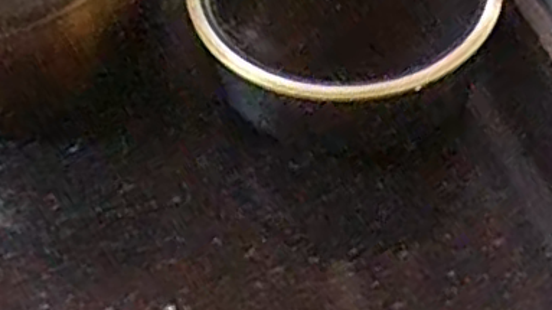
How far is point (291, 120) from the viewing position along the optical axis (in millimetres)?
672

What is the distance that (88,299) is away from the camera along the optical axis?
25.22 inches

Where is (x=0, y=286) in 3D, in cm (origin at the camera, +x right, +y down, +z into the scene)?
(-21.0, 10.0, 65.8)

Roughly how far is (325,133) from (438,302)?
0.160 metres

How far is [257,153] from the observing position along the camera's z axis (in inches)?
26.48

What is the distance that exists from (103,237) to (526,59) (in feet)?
1.197

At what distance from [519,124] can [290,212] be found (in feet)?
0.633

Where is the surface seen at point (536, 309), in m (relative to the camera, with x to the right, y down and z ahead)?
(0.191, 0.113, 0.603)

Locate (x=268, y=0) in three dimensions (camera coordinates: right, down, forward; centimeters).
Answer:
(-0.6, -13.1, 70.5)

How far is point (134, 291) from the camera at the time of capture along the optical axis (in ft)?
2.094

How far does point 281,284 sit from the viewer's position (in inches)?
24.64

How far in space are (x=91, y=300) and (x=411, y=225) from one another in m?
0.249

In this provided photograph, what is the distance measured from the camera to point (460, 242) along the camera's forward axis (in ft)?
2.077

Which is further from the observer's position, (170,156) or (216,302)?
(170,156)

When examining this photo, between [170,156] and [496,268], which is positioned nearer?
[496,268]

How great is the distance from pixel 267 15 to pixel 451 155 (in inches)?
7.69

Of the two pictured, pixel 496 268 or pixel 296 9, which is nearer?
pixel 496 268

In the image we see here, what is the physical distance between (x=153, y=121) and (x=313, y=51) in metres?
0.146

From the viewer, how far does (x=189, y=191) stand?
67.4cm

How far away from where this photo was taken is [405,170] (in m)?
0.659

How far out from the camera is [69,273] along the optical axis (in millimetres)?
656
